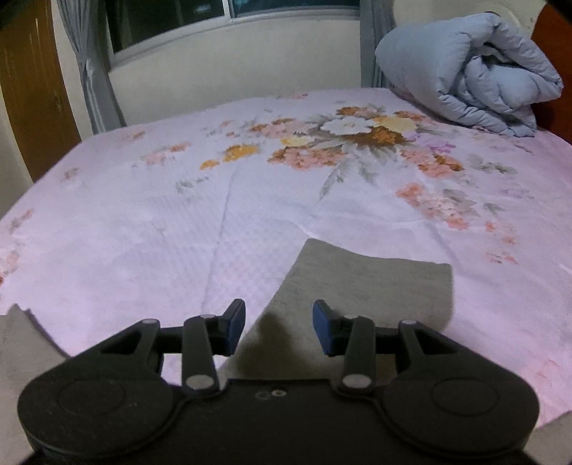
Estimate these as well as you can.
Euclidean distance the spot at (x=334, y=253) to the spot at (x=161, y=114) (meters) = 1.60
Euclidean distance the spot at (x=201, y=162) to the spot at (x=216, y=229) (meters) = 0.22
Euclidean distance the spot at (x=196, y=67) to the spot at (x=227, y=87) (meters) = 0.23
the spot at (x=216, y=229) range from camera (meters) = 0.29
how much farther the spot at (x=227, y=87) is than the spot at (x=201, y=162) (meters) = 0.85
